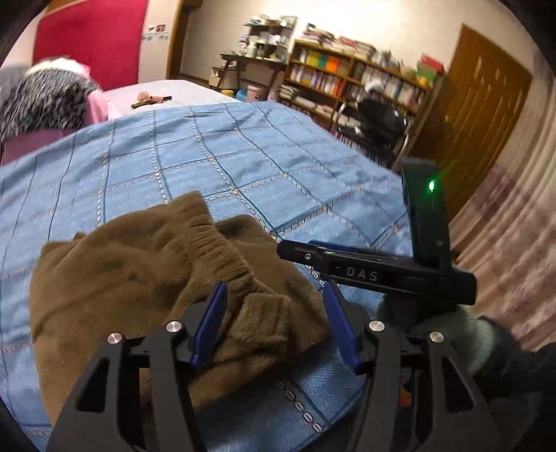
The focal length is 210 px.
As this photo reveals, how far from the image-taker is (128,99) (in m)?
1.213

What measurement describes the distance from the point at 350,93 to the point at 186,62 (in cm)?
468.6

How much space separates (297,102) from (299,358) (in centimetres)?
264.1

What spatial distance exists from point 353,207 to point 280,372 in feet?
1.144

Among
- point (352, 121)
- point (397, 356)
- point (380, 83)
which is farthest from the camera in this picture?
point (352, 121)

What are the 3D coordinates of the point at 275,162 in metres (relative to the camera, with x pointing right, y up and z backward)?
(-0.001, 0.163, -0.501)

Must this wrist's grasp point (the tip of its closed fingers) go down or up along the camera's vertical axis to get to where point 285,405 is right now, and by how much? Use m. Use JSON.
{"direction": "down", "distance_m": 0.121}

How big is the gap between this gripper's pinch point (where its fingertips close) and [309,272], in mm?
143

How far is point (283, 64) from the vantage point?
2.079 m

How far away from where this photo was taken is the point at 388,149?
1387 mm

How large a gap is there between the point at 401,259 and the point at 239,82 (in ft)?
12.565

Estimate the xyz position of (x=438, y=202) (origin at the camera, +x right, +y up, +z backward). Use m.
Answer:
(0.115, 0.020, -0.120)

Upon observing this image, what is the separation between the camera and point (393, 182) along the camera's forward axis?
546 mm

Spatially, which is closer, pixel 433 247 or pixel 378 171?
pixel 433 247

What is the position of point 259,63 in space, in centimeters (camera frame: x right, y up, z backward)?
(-22.5, 217.6, -216.9)

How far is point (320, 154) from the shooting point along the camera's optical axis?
58.2cm

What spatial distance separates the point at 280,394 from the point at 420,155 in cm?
229.9

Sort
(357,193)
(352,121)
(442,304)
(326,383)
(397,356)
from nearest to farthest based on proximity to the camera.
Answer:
(397,356)
(442,304)
(326,383)
(357,193)
(352,121)

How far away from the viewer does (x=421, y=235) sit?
0.125 metres

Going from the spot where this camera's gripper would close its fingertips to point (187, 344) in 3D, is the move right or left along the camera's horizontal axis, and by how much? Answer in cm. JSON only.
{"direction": "left", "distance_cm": 3.4}

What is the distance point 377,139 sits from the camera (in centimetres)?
135.7

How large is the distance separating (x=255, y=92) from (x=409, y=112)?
81.04 inches

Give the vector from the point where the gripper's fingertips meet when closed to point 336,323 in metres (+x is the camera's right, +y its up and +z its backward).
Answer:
(0.029, -0.009, 0.039)

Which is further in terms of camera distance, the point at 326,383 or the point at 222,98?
the point at 222,98

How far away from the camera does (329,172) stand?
1.710 ft

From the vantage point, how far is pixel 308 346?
0.174 metres

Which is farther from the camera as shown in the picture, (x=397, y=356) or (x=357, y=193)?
(x=357, y=193)
